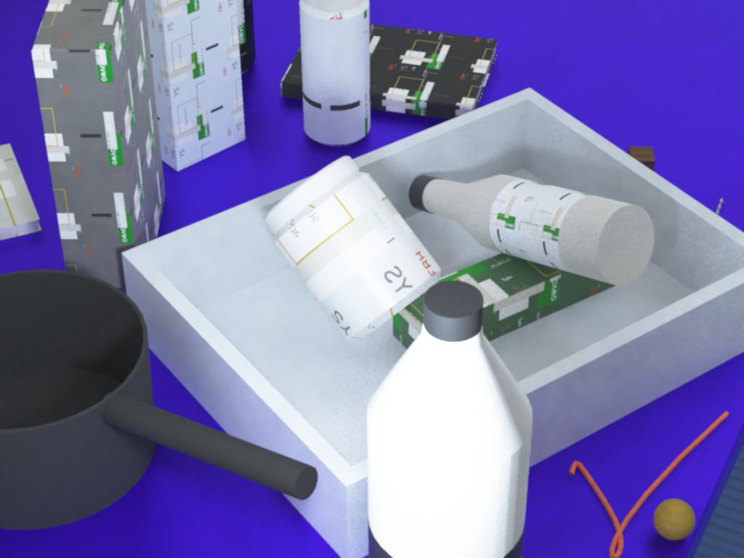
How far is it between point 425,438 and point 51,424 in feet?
1.076

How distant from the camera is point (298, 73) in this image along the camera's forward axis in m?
1.544

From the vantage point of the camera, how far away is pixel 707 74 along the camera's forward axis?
5.145 feet

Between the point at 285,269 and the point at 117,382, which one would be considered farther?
the point at 285,269

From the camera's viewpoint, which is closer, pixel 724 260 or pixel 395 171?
pixel 724 260

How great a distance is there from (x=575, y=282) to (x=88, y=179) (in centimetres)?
38.5

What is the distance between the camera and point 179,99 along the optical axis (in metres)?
1.405

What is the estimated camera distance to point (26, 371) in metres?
1.234

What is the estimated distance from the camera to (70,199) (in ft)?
4.028

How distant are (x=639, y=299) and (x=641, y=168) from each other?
107 millimetres

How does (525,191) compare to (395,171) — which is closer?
(525,191)

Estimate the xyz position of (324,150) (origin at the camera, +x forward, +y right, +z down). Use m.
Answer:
(1.471, -0.043, -0.117)

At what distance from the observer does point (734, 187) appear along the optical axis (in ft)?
4.668

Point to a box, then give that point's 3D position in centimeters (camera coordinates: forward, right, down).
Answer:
(100,131), at (118.9, -19.8, -10.8)

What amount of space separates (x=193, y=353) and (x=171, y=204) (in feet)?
0.844

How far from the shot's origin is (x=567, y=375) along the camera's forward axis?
1.126 metres

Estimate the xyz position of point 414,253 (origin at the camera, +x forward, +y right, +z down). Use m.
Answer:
(1.168, 0.031, -0.019)

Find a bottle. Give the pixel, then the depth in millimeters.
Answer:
(545, 224), 1207 millimeters

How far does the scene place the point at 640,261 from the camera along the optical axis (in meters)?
1.198
